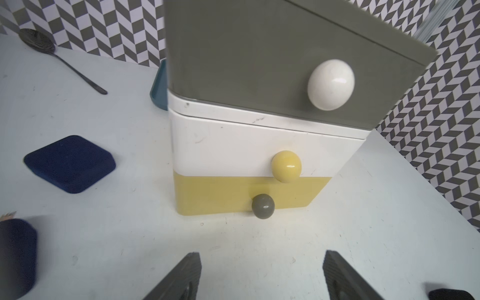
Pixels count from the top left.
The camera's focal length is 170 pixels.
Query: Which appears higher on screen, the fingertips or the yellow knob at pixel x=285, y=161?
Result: The yellow knob at pixel x=285, y=161 is higher in the picture.
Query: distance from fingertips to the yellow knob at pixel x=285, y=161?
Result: The distance from the fingertips to the yellow knob at pixel x=285, y=161 is 85 mm.
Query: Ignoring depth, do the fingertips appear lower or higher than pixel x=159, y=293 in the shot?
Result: In the shot, the fingertips appear higher than pixel x=159, y=293.
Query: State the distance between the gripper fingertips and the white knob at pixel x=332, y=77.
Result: From the fingertips, the distance to the white knob at pixel x=332, y=77 comes to 112 mm.
